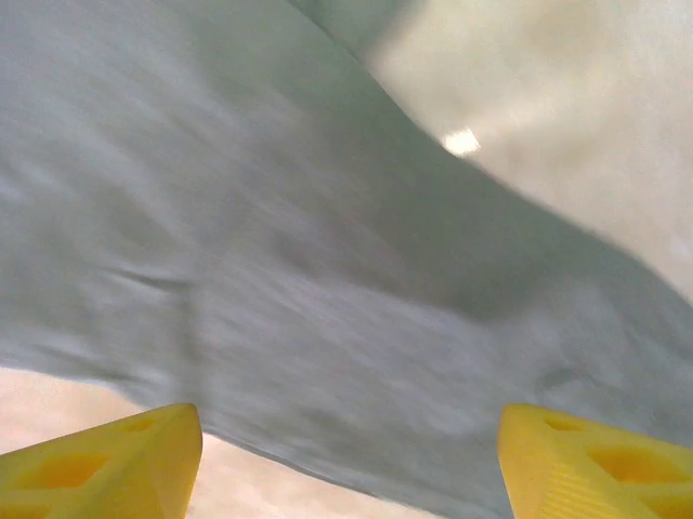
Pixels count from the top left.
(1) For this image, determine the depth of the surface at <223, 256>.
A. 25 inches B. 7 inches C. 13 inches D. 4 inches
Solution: B. 7 inches
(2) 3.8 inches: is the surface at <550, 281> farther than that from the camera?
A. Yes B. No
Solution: A. Yes
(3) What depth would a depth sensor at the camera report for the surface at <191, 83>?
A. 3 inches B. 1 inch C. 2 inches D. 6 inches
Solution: D. 6 inches
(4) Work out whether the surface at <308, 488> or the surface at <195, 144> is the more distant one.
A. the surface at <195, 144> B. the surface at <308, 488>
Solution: B. the surface at <308, 488>
